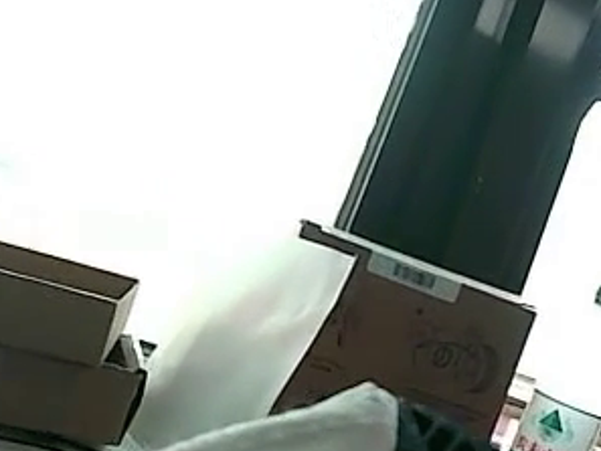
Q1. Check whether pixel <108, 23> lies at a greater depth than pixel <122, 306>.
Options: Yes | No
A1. Yes

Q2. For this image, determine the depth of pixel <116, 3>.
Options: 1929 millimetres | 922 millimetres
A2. 922 millimetres

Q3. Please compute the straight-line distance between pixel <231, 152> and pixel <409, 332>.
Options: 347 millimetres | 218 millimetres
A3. 347 millimetres

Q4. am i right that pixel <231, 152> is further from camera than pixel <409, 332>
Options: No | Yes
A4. Yes

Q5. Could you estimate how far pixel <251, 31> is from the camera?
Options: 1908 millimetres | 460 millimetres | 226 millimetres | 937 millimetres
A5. 937 millimetres

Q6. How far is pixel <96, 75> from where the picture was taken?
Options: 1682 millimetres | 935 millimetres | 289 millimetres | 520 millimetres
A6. 935 millimetres

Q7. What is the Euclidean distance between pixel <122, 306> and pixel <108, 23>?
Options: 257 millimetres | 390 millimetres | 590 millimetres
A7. 390 millimetres

